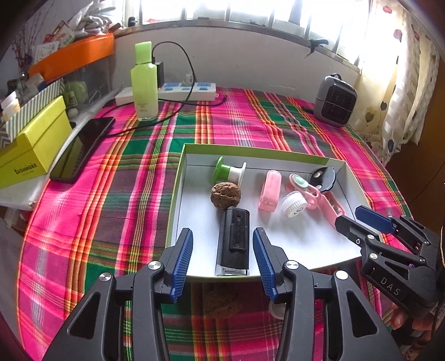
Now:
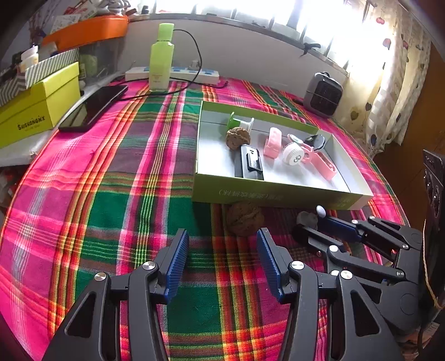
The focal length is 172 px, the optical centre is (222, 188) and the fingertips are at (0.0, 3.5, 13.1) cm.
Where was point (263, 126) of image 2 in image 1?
[261, 164]
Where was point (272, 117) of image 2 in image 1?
[272, 151]
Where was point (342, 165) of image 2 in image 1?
[354, 199]
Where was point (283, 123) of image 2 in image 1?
[285, 157]
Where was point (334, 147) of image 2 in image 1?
[346, 177]
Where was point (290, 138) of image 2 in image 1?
[293, 180]
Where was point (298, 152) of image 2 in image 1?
[300, 206]
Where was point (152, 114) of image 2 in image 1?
[136, 158]
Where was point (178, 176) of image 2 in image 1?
[158, 250]
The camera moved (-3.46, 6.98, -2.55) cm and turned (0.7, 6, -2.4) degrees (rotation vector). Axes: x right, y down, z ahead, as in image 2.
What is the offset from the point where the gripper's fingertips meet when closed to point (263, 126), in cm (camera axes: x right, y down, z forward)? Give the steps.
Same point in image 1: (261, 164)
Lens distortion: too large to triangulate
Depth by eye ≈ 25.2 cm
Right of the camera ≈ 6.5 cm
Down from the camera ≈ -9.8 cm
Offset = (right, down, depth) - fingertips = (6.5, -9.8, 25.2) - (0.0, 3.5, 13.1) = (6.5, -13.3, 12.1) cm
Would closing now pinch that exact spot? no
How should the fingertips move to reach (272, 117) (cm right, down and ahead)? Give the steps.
Same point in image 1: (272, 151)
Lens distortion: too large to triangulate
Depth by eye ≈ 24.1 cm
Right of the camera ≈ 7.7 cm
Down from the camera ≈ -11.1 cm
Offset = (right, down, depth) - fingertips = (7.7, -11.1, 24.1) - (0.0, 3.5, 13.1) = (7.7, -14.6, 11.0) cm
Would closing now pinch that exact spot? no
